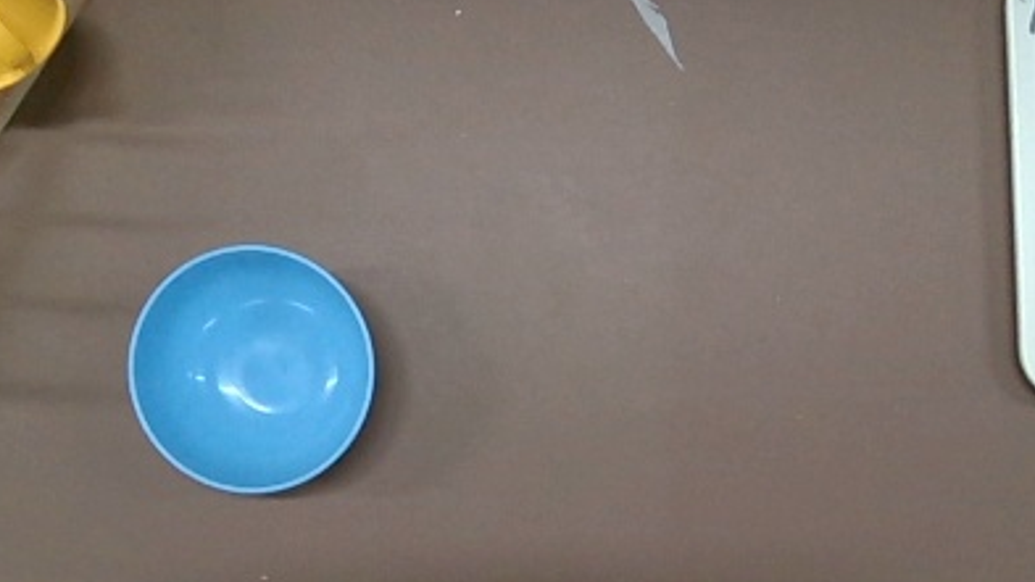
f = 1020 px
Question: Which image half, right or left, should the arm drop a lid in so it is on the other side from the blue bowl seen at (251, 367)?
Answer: right

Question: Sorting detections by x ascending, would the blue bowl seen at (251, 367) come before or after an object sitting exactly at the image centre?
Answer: before

